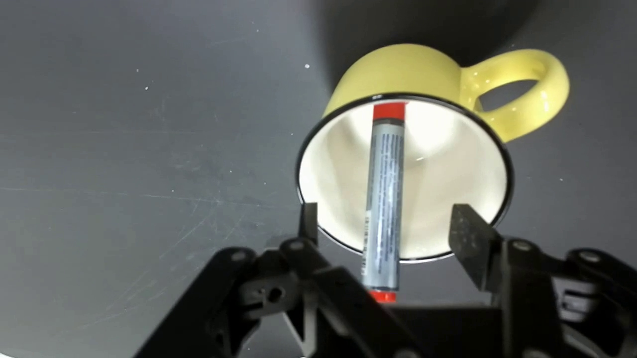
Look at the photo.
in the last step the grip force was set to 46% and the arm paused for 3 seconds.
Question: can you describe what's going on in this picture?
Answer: a yellow mug with a pale inside and a dark rim is on a dark, scratched surface. a grey marker with red ends is seen across its opening. black gripper fingers reach in from the bottom of the view.

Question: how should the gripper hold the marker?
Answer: gently, around its middle

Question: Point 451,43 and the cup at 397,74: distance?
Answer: As the crow flies, point 451,43 to the cup at 397,74 is 7.1 cm.

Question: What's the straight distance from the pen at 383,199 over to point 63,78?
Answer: In the real scene, the pen at 383,199 and point 63,78 are separated by 25.7 cm, point to point.

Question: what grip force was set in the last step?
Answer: the grip force was set to 46%.

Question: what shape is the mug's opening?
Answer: it's round.

